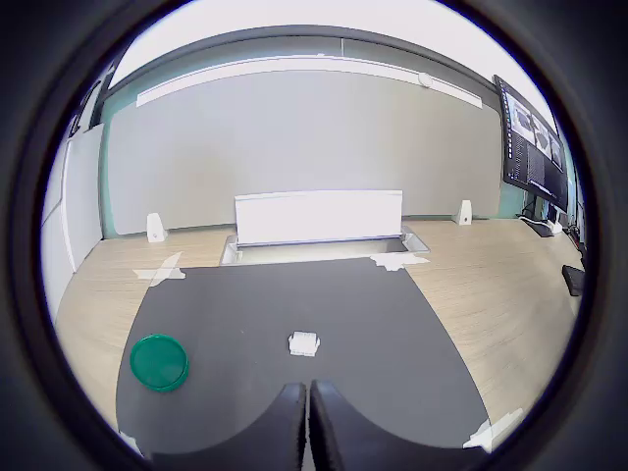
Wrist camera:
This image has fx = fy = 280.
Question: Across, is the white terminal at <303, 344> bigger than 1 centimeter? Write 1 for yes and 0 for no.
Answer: 1

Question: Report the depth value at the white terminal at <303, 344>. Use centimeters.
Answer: It's about 25.8 centimeters away.

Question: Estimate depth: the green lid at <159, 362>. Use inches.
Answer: Maybe 8.5 inches.

